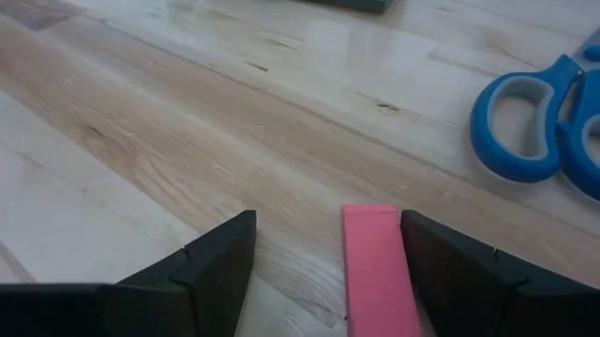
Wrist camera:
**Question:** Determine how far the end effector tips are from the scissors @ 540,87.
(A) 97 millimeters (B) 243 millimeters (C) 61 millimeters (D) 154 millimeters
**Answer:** A

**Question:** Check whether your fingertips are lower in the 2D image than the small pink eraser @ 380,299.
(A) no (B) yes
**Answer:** A

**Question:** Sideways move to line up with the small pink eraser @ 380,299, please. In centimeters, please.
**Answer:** 1.0 centimeters right

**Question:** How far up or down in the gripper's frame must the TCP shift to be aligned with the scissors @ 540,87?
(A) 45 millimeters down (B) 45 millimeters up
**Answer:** B

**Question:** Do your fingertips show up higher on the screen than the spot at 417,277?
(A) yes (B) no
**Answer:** A

